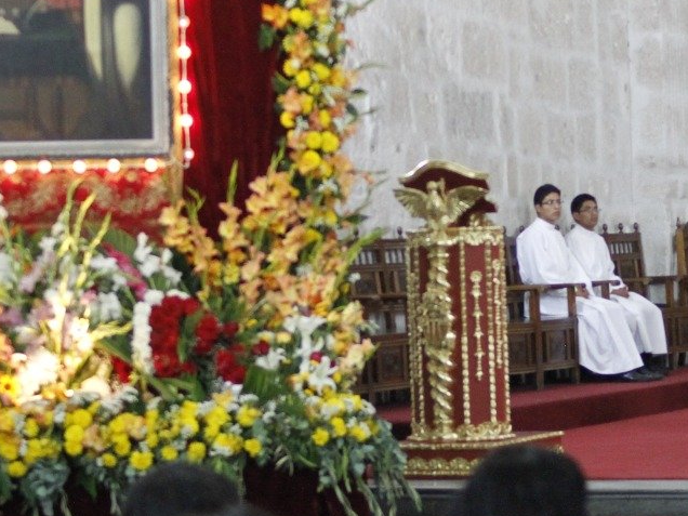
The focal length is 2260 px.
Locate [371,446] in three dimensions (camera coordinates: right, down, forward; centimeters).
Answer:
(9, 61, 737)

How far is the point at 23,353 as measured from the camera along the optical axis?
7038 millimetres

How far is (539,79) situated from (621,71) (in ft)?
4.38

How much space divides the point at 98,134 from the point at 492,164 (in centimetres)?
631

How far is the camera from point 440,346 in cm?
895

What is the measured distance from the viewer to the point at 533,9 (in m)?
14.3

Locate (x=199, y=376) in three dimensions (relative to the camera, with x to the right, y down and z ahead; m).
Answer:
(-0.46, 0.38, 7.16)

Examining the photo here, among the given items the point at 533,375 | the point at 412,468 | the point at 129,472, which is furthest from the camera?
the point at 533,375

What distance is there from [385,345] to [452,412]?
2.38 m

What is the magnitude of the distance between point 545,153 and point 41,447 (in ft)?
26.3

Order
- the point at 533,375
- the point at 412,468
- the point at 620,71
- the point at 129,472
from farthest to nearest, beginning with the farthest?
the point at 620,71 → the point at 533,375 → the point at 412,468 → the point at 129,472

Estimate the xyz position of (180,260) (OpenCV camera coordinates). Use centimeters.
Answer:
(-54, 1, 754)

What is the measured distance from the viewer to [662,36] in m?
15.6

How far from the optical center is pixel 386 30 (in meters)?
12.6

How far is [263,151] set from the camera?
7.67 meters

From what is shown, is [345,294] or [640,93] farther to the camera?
[640,93]

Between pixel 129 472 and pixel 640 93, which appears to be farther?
pixel 640 93

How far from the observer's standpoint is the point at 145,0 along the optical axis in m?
7.65

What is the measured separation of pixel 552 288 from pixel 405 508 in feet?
13.7

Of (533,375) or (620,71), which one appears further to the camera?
(620,71)

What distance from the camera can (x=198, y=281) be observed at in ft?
24.6

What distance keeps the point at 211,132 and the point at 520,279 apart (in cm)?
577

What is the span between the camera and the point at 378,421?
7.43 meters
